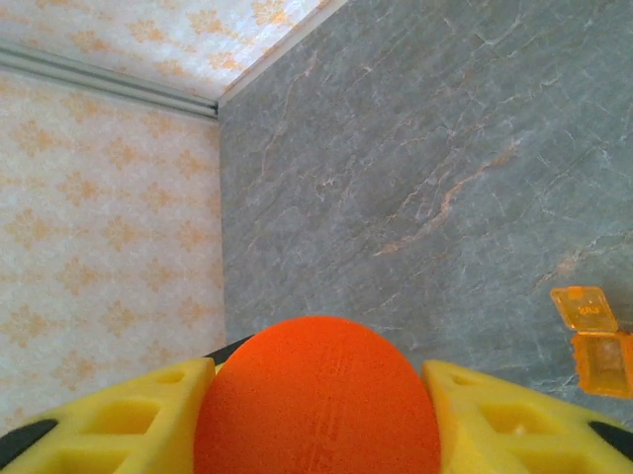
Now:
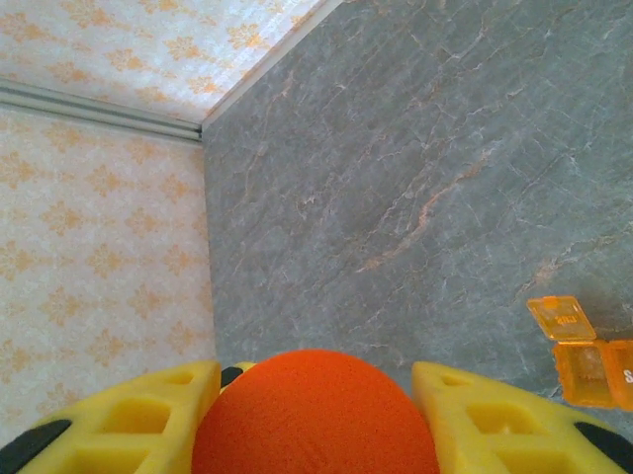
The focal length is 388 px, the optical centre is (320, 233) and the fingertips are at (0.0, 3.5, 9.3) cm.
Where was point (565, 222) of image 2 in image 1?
[592, 215]
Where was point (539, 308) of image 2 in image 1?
[563, 297]
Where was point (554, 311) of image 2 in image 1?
[577, 301]
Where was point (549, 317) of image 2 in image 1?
[572, 307]
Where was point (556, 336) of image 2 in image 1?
[577, 326]
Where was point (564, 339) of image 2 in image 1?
[584, 329]
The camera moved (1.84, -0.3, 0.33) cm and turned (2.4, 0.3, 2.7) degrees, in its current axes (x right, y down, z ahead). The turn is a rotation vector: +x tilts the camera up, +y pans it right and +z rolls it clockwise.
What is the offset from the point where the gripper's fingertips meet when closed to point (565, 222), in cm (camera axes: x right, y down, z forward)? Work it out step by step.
Match in image 1: (592, 215)
Lens distortion: small
With the camera's turn undone = (592, 215) rotated by (-2.4, -0.3, -2.7) degrees = (588, 219)
Shift in x = 588 - 565 = 23 px
Pixels from centre = 588 - 320 = 268 px
Depth = (focal length * move right - pixels from centre * move ahead) / shift = (388 * 1.84 - 268 * 0.33) / 23 = (713.92 - 88.44) / 23 = 625.48 / 23 = 27.2 cm
Right of the camera ~ 17.4 cm
Down from the camera ~ -0.8 cm
Offset = (right, down, depth) - fingertips = (17.4, -0.8, 27.2) - (0.0, 3.5, 9.3) = (17.4, -4.3, 17.9) cm
Is that point where the fingertips would close? no
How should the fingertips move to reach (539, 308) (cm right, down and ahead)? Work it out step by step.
Match in image 1: (563, 297)
Lens distortion: small
With the camera's turn undone = (563, 297) rotated by (-2.4, -0.3, -2.7) degrees = (565, 302)
Shift in x = 565 - 539 = 26 px
Pixels from centre = 565 - 320 = 245 px
Depth = (focal length * move right - pixels from centre * move ahead) / shift = (388 * 1.84 - 245 * 0.33) / 26 = (713.92 - 80.85) / 26 = 633.07 / 26 = 24.3 cm
Right of the camera ~ 13.9 cm
Down from the camera ~ 4.7 cm
Offset = (right, down, depth) - fingertips = (13.9, 4.7, 24.3) - (0.0, 3.5, 9.3) = (13.9, 1.2, 15.0) cm
Is that point where the fingertips would close? no
